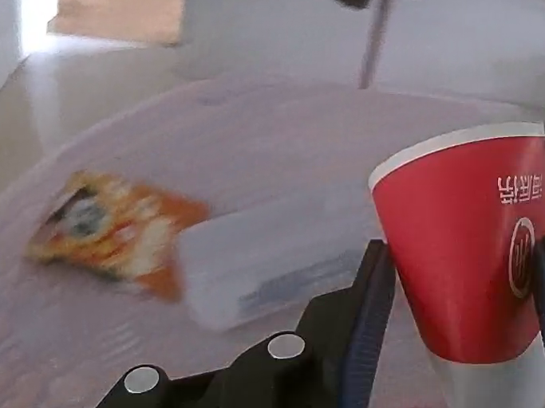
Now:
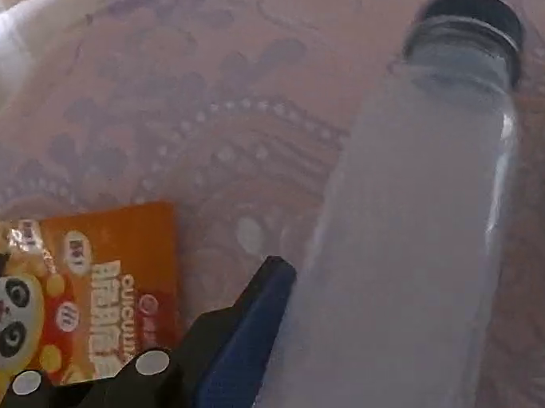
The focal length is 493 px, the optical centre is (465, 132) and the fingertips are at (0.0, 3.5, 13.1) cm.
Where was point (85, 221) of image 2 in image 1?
[160, 195]
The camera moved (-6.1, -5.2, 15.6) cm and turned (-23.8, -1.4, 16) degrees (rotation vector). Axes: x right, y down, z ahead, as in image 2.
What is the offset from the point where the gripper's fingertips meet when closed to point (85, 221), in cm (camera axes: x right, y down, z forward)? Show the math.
Same point in image 1: (160, 195)
Lens distortion: too large to triangulate
Estimated depth ≈ 13.1 cm
Right of the camera ≈ -13.2 cm
Down from the camera ≈ 3.1 cm
From the fingertips = (right, down, depth) - fingertips = (-13.2, 3.1, 13.1) - (0.0, 3.5, 13.1) = (-13.2, -0.4, 0.0) cm
Between the fingers? no
